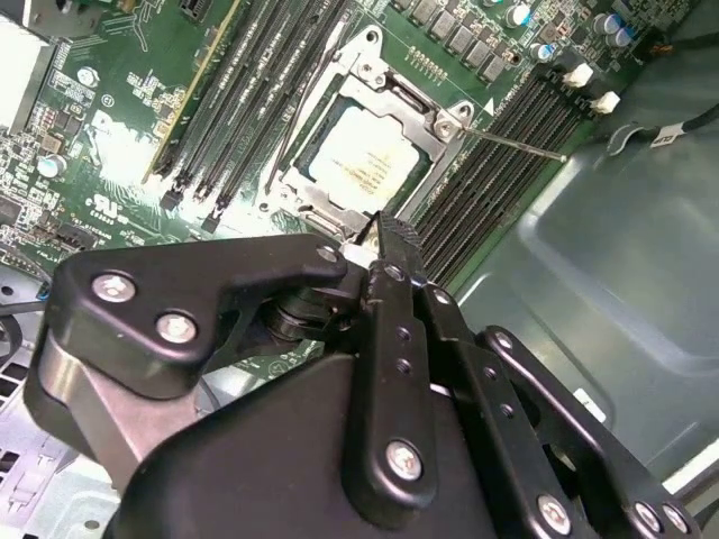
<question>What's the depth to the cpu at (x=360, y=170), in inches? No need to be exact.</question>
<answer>9 in.</answer>
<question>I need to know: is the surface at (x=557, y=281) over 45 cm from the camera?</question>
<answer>no</answer>
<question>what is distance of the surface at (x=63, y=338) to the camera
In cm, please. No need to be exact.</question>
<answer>Around 7 cm.</answer>
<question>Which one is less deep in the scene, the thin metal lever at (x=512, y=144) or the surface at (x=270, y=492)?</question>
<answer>I'd say the surface at (x=270, y=492).</answer>
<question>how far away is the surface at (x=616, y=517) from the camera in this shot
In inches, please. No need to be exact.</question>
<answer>Approximately 3 in.</answer>
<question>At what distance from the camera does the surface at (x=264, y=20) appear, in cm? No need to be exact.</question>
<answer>I'd estimate 19 cm.</answer>
